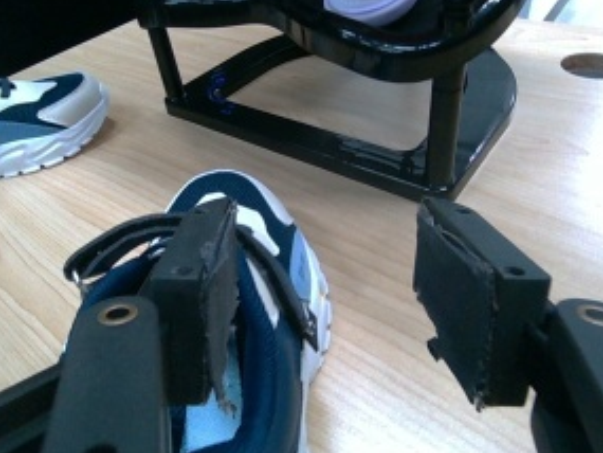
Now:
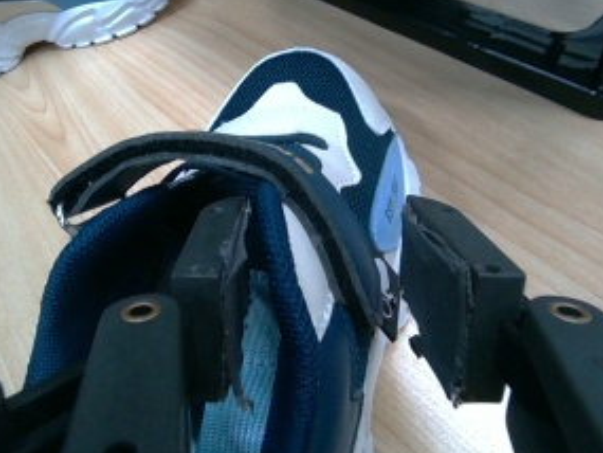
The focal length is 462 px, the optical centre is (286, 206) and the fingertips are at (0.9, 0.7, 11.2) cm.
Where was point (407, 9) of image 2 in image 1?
[294, 139]
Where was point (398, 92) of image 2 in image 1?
[294, 198]
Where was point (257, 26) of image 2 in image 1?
[174, 155]
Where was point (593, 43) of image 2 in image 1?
[421, 157]
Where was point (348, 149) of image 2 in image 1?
[267, 233]
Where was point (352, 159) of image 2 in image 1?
[271, 240]
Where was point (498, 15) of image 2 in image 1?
[357, 141]
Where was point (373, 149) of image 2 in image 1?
[284, 234]
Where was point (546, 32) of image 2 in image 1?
[391, 151]
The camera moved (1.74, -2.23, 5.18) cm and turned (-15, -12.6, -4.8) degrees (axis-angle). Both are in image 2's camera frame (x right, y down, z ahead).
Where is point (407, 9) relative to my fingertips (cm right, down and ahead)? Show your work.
Match in image 1: (294, 139)
Lens distortion: small
Without the rotation = (294, 139) rotated by (15, 12.6, 4.8) degrees = (415, 8)
Shift in x = 415 − 407 = 8 px, too small to triangulate
Estimated depth ≈ 25.4 cm
Right of the camera = (x − centre x) × depth ÷ focal length = (407 − 286) × 25.4 ÷ 462 = 6.7 cm
Down from the camera = (y − centre y) × depth ÷ focal length = (9 − 206) × 25.4 ÷ 462 = -10.8 cm
Offset = (right, down, depth) − fingertips = (6.7, -10.8, 25.4) − (0.9, 0.7, 11.2) = (5.8, -11.5, 14.2) cm
Would closing now pinch that exact spot? no
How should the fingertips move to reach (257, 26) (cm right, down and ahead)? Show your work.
Match in image 1: (174, 155)
Lens distortion: small
Without the rotation = (174, 155) rotated by (15, 12.6, 4.8) degrees = (284, 23)
Shift in x = 284 − 257 = 27 px
Pixels from centre = 284 − 286 = -2 px
Depth = (focal length × move right − pixels from centre × move ahead) ÷ shift = (462 × 1.74 − (-2) × 5.18) ÷ 27 = (803.88 − (-10.36)) ÷ 27 = 814.24 ÷ 27 = 30.2 cm
Right of the camera = (x − centre x) × depth ÷ focal length = (257 − 286) × 30.2 ÷ 462 = -1.9 cm
Down from the camera = (y − centre y) × depth ÷ focal length = (26 − 206) × 30.2 ÷ 462 = -11.8 cm
Offset = (right, down, depth) − fingertips = (-1.9, -11.8, 30.2) − (0.9, 0.7, 11.2) = (-2.8, -12.5, 19.0) cm
Would closing now pinch that exact spot? no
